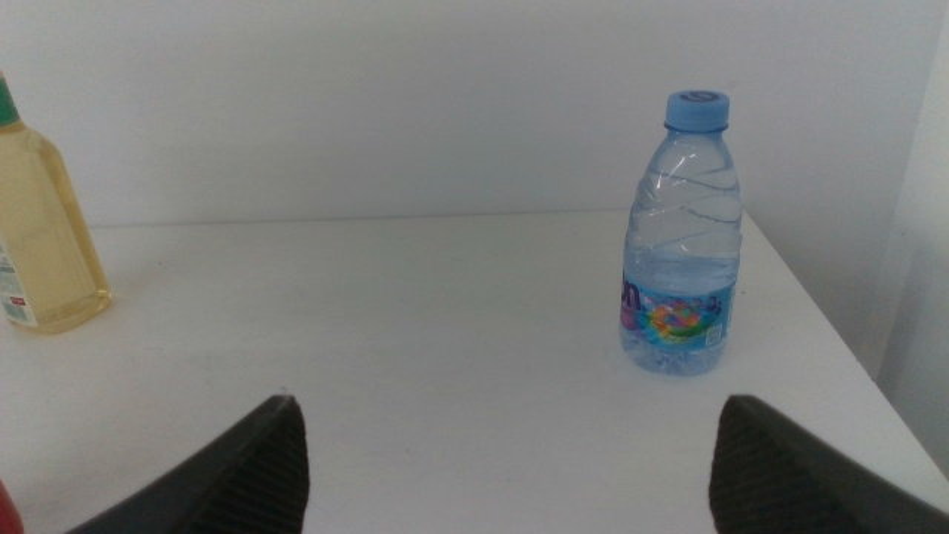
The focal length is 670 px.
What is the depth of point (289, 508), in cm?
10.8
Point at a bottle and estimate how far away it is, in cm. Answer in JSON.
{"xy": [684, 232], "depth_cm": 36.3}
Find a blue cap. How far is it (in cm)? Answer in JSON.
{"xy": [697, 109], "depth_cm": 33.3}
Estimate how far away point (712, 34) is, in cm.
56.3
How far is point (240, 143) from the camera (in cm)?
63.1
